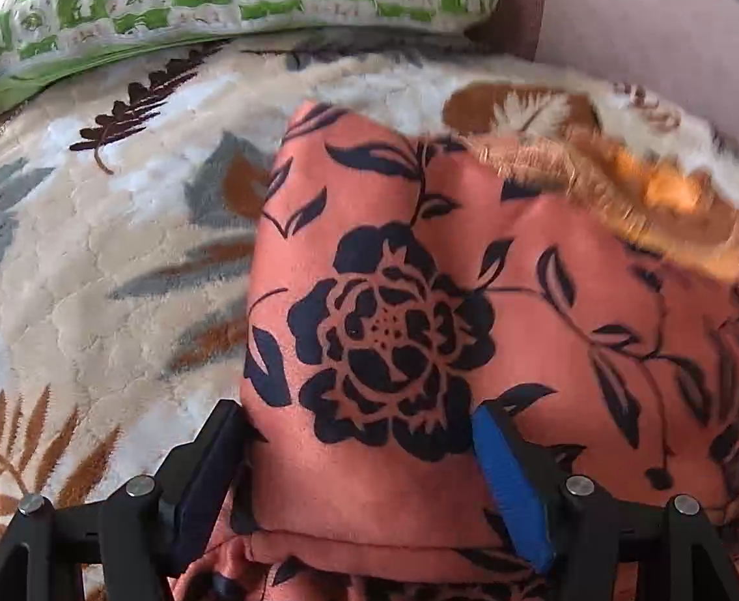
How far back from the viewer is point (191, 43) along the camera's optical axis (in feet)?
0.810

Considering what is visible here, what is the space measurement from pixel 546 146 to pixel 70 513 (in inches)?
9.93

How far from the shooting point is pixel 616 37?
30.2cm

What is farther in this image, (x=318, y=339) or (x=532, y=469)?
(x=318, y=339)

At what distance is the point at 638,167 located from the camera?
0.686 ft

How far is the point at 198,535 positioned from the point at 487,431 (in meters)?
0.078

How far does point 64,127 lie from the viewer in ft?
0.743

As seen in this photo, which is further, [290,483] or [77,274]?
[77,274]

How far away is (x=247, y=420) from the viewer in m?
0.112

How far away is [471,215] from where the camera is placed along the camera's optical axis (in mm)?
153

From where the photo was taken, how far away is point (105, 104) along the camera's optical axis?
241 mm

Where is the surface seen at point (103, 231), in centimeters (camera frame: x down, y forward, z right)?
(-3.8, 17.8, -14.3)

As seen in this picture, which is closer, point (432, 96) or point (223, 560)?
point (223, 560)

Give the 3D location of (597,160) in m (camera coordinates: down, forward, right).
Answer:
(-0.085, 0.204, 0.139)

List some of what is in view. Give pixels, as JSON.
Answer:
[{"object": "leaf-patterned blanket", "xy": [53, 272]}]

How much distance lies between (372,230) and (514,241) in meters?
0.058

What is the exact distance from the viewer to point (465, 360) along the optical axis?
0.422 feet

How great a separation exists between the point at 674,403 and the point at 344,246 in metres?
0.140
